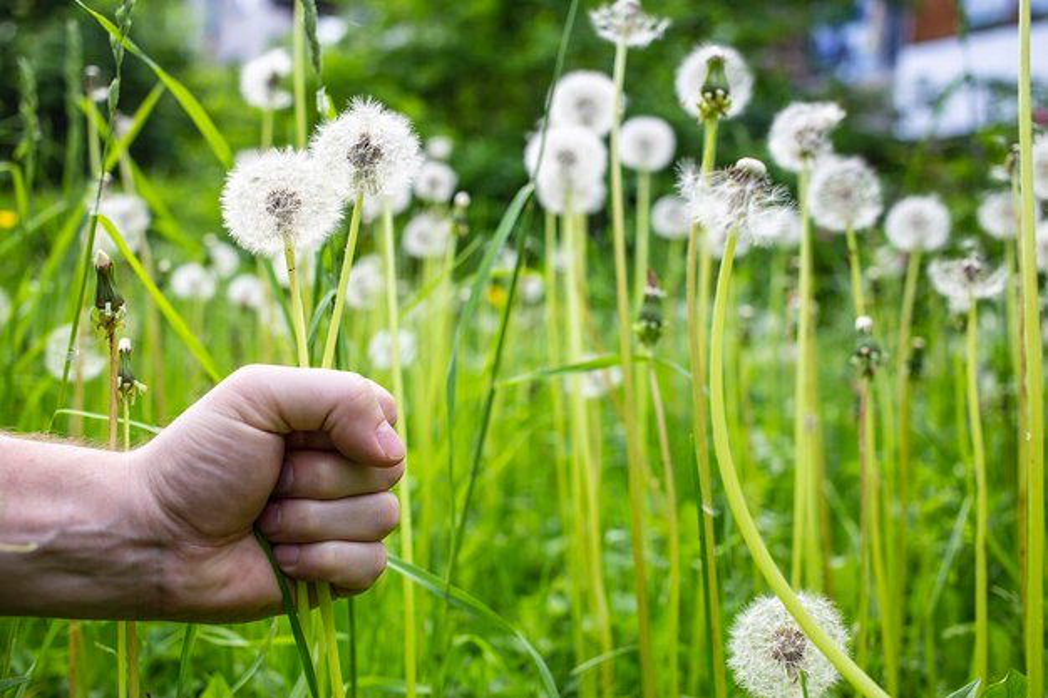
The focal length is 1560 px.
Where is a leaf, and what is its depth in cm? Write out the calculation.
Position in the image: (163, 303)
Opposite edges: (99, 215), (220, 380)
Size in pixels = √((220 − 99)² + (380 − 215)²) = 205 px
True size ≈ 9.2 cm
Distance = focal length × true size / size in pixels = 1560 × 9.2 / 205 = 70.0 cm
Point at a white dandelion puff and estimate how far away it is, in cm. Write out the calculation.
Position in the image: (278, 203)
Opposite edges: (223, 205), (340, 203)
Size in pixels = √((340 − 223)² + (205 − 203)²) = 117 px
True size ≈ 4.5 cm
Distance = focal length × true size / size in pixels = 1560 × 4.5 / 117 = 60.0 cm
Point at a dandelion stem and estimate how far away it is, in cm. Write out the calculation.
Position in the image: (342, 285)
Opposite edges: (327, 367), (362, 191)
Size in pixels = √((362 − 327)² + (367 − 191)²) = 179 px
True size ≈ 6.7 cm
Distance = focal length × true size / size in pixels = 1560 × 6.7 / 179 = 58.4 cm
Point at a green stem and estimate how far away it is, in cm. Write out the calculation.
Position in the image: (980, 499)
Opposite edges: (970, 295), (983, 680)
Size in pixels = √((983 − 970)² + (680 − 295)²) = 385 px
True size ≈ 18.0 cm
Distance = focal length × true size / size in pixels = 1560 × 18.0 / 385 = 72.9 cm
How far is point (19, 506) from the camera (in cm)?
60.0
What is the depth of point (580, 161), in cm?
97.3
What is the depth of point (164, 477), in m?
0.594
